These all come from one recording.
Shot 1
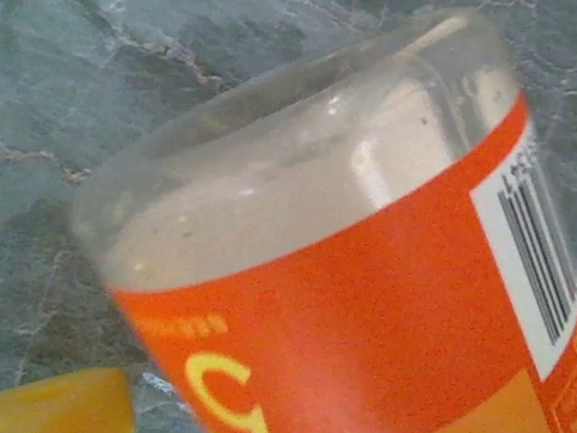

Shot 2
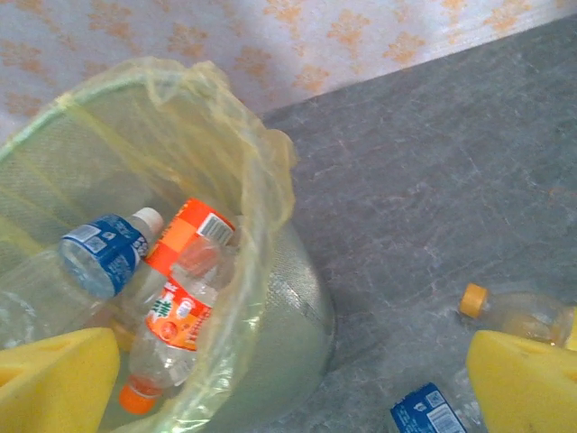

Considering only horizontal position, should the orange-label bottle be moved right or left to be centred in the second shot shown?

right

